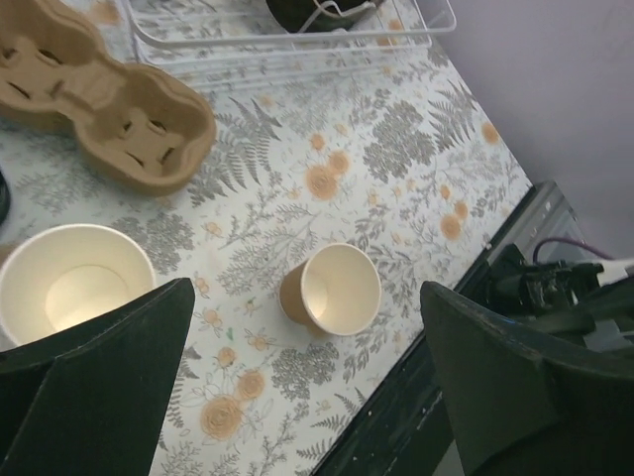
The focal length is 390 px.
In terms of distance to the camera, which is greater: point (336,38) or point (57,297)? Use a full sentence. Given point (336,38) and point (57,297), the farther one from the lens is point (336,38).
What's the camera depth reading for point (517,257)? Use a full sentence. In this image, the depth of point (517,257) is roughly 0.630 meters.
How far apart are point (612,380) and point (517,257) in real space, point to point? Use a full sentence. Point (612,380) and point (517,257) sit about 0.646 meters from each other.
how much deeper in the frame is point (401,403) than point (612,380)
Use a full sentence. Relative to the camera, point (401,403) is deeper than point (612,380) by 0.425 meters.
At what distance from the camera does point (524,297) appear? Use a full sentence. Seen from the camera, point (524,297) lies at a depth of 0.526 meters.
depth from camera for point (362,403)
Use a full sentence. Relative to the camera, point (362,403) sits at a depth of 0.454 meters.
